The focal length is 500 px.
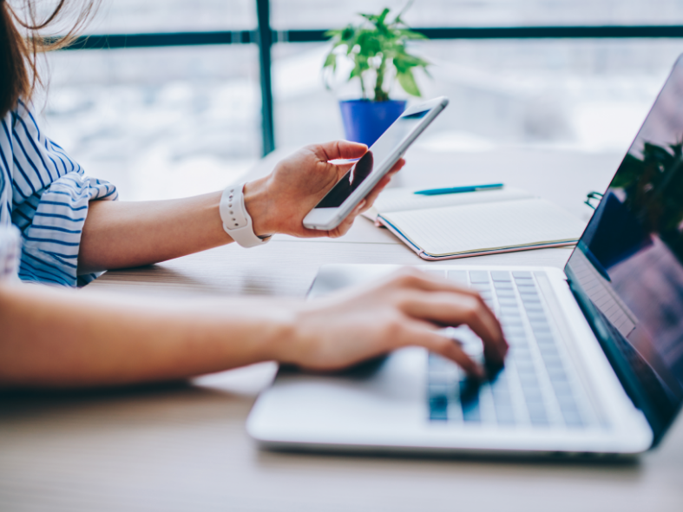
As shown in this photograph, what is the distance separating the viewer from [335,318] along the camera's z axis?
36cm

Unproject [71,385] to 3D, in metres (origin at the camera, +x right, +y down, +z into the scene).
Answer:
(-0.19, 0.09, 0.35)

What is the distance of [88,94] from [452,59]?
1.61 meters

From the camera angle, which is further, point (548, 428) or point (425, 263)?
point (425, 263)

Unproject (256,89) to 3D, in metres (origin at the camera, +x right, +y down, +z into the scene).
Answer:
(-0.34, -0.66, 1.99)

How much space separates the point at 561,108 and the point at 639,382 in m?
2.12

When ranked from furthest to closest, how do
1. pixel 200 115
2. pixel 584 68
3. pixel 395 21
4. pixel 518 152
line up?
1. pixel 200 115
2. pixel 584 68
3. pixel 518 152
4. pixel 395 21

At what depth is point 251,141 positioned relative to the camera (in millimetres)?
2167

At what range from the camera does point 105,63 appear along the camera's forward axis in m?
2.06

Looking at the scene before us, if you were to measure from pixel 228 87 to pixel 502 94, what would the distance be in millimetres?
1168

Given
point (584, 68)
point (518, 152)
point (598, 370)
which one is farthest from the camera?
point (584, 68)

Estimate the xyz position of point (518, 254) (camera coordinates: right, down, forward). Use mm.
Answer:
(237, -2, 663)

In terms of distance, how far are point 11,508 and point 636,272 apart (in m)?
0.48

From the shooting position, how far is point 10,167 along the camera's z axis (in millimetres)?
619

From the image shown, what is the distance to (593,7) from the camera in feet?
5.97

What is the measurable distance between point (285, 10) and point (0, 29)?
1415mm

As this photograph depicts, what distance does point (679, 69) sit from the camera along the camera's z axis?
488 millimetres

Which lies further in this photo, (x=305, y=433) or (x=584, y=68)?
(x=584, y=68)

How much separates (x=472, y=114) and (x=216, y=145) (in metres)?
1.18

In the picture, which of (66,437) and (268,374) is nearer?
(66,437)

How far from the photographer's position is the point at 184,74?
7.07 feet

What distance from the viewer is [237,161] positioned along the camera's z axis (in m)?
2.35

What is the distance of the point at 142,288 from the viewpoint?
0.58 metres
